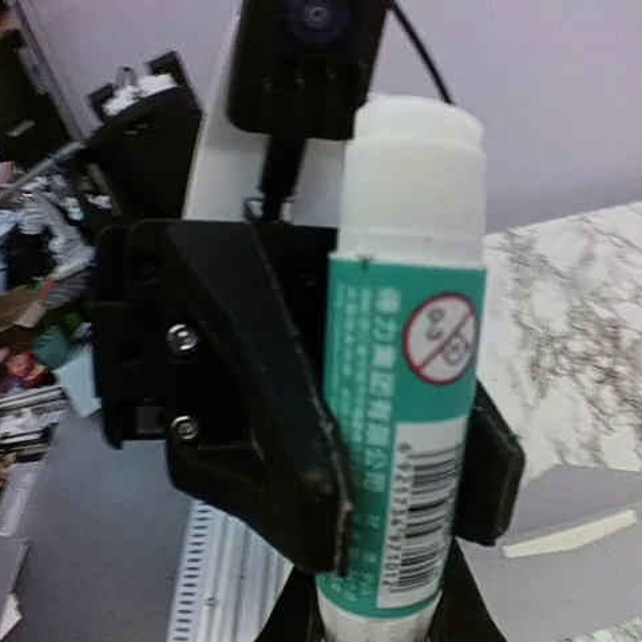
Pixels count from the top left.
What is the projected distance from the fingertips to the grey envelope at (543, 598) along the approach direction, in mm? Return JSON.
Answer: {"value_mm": 128}
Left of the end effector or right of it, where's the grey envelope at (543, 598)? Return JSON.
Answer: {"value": "right"}
